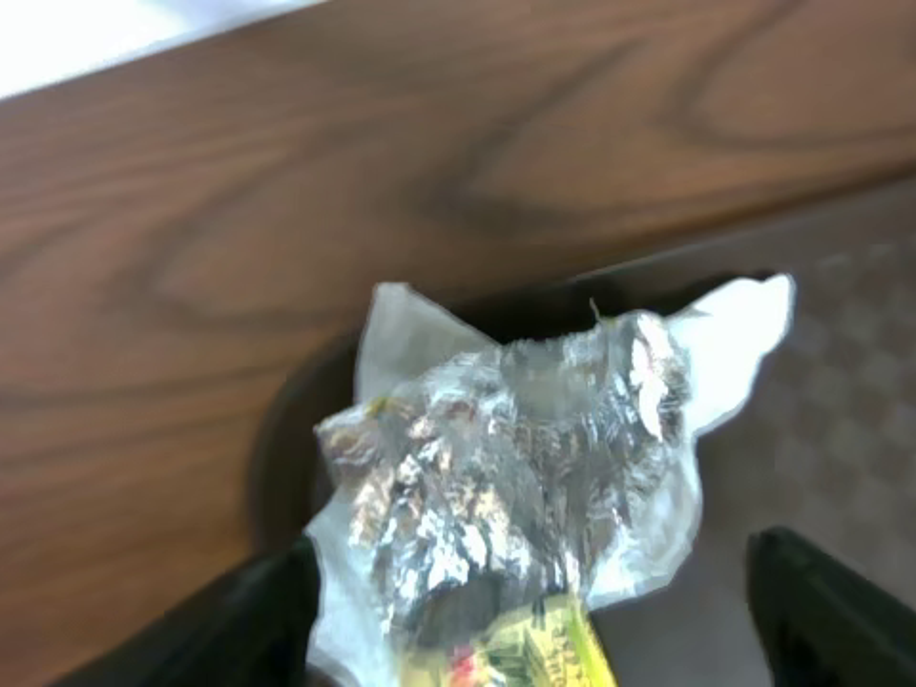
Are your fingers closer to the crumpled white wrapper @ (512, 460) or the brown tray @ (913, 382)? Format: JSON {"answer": "crumpled white wrapper"}
